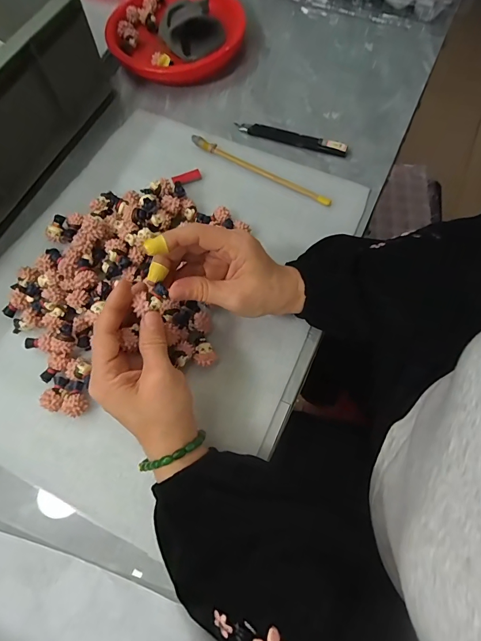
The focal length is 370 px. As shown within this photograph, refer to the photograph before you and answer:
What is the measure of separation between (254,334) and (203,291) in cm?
9.0

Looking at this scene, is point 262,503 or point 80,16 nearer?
point 262,503

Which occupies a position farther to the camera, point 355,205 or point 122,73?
point 122,73

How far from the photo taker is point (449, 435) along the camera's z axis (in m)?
0.256

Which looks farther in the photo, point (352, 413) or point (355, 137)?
point (352, 413)

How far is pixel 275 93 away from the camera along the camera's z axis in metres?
0.458

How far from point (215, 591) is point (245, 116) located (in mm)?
478

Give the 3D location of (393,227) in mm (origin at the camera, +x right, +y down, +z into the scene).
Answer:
(446, -276, 1024)

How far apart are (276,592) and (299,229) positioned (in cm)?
30.8

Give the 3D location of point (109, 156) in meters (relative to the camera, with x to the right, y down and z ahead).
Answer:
(-0.157, -0.200, 0.431)

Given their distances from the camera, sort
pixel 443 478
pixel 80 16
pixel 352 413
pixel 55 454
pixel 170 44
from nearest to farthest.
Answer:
pixel 443 478
pixel 55 454
pixel 80 16
pixel 170 44
pixel 352 413

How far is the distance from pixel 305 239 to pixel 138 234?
170mm

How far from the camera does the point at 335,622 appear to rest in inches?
9.90

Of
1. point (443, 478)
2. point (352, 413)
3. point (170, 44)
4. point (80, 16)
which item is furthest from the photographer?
point (352, 413)

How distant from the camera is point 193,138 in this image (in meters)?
0.425

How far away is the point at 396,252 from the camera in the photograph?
33.0 cm

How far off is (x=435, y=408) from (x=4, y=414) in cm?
37.3

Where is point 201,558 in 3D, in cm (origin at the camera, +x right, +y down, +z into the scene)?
(-2.5, 16.0, 26.6)

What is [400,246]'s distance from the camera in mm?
332

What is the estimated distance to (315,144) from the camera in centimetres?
42.2

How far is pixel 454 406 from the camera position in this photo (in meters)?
0.263

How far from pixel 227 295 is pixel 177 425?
0.102 metres

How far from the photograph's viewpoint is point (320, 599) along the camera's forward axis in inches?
10.29
